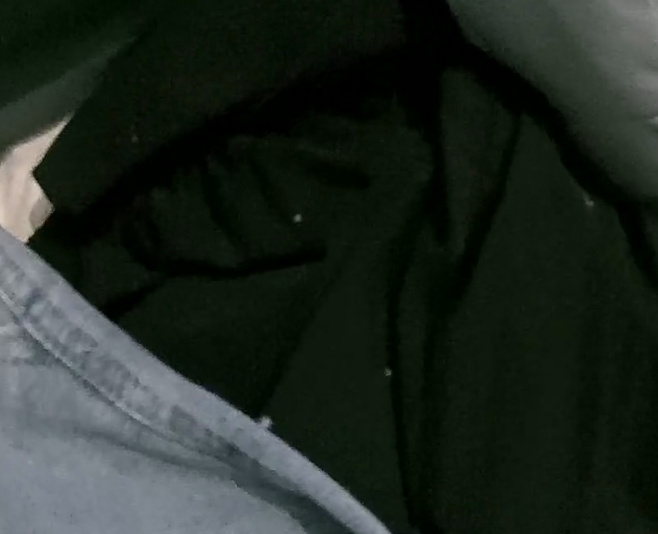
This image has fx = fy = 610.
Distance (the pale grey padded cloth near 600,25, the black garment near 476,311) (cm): 9.3
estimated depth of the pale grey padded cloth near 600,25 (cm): 15.5
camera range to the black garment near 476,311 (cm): 17.0
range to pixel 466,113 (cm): 19.0
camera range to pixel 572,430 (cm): 16.5
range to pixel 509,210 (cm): 17.4
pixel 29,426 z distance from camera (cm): 15.8
